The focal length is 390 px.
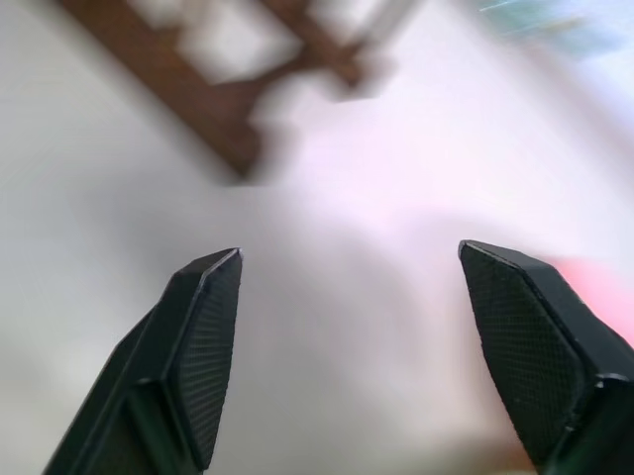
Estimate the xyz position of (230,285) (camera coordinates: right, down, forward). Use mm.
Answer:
(-19, 11, 91)

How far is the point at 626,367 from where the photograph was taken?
0.06 m

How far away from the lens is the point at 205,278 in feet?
0.25

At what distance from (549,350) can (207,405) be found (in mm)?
60

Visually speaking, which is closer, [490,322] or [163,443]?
[163,443]

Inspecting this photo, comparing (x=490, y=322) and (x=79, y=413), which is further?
(x=490, y=322)

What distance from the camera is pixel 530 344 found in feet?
0.23

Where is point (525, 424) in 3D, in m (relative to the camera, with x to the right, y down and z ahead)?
(0.039, 0.034, 0.071)

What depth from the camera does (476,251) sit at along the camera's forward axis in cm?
9.2

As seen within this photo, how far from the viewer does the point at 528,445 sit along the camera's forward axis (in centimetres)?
7.0

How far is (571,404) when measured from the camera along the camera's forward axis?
0.06m

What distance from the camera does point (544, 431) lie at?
66mm

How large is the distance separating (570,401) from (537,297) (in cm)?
1.7

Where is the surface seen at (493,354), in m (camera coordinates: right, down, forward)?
(0.039, 0.025, 0.084)

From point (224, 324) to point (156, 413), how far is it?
0.082ft

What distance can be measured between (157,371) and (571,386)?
64 millimetres

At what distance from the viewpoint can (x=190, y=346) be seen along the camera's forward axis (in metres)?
0.07

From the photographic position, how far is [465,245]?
99 millimetres
